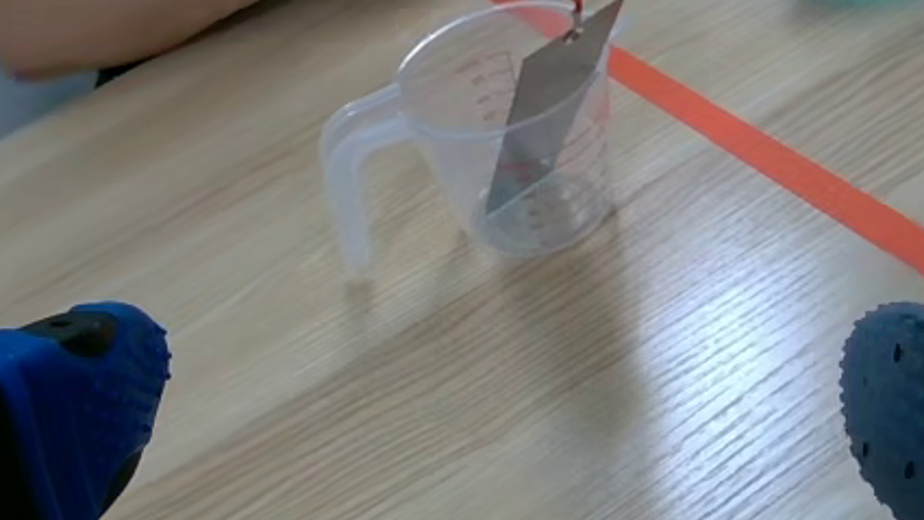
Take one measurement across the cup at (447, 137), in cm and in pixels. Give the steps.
Physical size ≈ 12.2 cm
Endpoints: (323, 151), (606, 120)
Size in pixels = √((606 - 323)² + (151 - 120)²) = 285 px
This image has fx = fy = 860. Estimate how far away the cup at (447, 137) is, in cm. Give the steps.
Distance from the camera = focal length × physical size / size in pixels = 860 × 12.2 / 285 = 36.8 cm
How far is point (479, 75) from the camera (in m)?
0.398
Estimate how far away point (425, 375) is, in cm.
37.3
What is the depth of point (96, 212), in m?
0.537
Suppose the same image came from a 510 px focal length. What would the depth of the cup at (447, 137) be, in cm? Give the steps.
Distance from the camera = focal length × physical size / size in pixels = 510 × 12.2 / 285 = 21.8 cm
